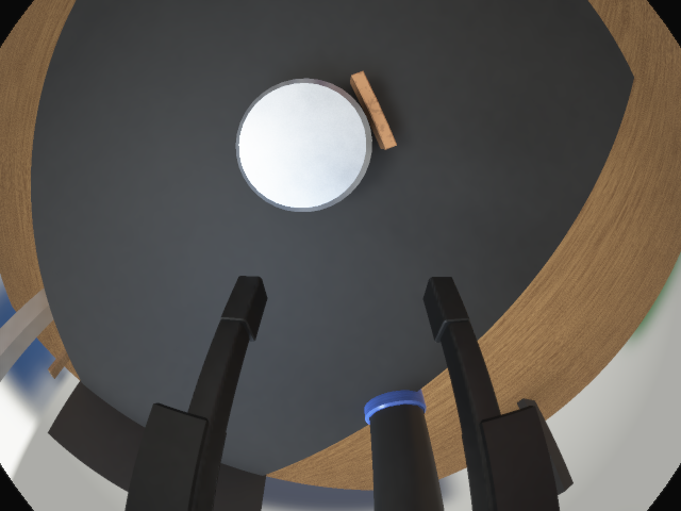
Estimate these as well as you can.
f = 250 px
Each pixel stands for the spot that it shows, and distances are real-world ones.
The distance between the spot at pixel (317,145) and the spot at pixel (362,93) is 45 mm.
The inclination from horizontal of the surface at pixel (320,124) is 0°.
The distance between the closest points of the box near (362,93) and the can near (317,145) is 4 mm.
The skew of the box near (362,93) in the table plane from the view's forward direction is 24°.
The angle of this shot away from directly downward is 26°.
